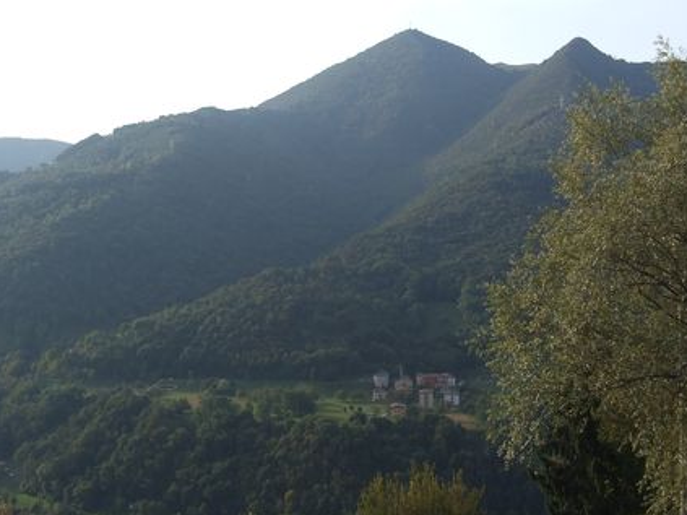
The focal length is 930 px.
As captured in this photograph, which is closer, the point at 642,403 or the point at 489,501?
the point at 642,403

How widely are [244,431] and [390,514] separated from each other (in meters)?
47.0

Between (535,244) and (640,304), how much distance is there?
374cm

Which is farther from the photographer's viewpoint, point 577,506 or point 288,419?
point 288,419

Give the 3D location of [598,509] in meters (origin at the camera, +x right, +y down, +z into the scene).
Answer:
(5.83, 5.75, 21.21)

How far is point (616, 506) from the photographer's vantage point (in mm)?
20817

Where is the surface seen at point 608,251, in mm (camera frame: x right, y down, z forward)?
(2936, -71, 10223)

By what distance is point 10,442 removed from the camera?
7533 cm

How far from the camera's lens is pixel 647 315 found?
10.3 meters

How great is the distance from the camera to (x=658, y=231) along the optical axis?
10.1 meters

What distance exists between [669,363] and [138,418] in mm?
63278

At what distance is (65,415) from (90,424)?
270 inches

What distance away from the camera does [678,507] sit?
444 inches

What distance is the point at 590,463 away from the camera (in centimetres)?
2103

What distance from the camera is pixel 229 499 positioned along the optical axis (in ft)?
198

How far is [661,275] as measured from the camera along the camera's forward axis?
10332 millimetres

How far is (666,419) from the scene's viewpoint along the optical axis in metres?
10.7

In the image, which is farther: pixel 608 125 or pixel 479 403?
pixel 479 403

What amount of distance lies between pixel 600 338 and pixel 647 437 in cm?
194

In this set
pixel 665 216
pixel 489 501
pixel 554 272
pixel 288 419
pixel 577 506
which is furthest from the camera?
pixel 288 419

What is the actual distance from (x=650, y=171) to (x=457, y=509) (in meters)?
11.8

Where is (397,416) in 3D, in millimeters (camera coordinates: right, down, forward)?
(3858, 11413, 66966)

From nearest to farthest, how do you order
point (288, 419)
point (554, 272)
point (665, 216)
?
point (665, 216), point (554, 272), point (288, 419)
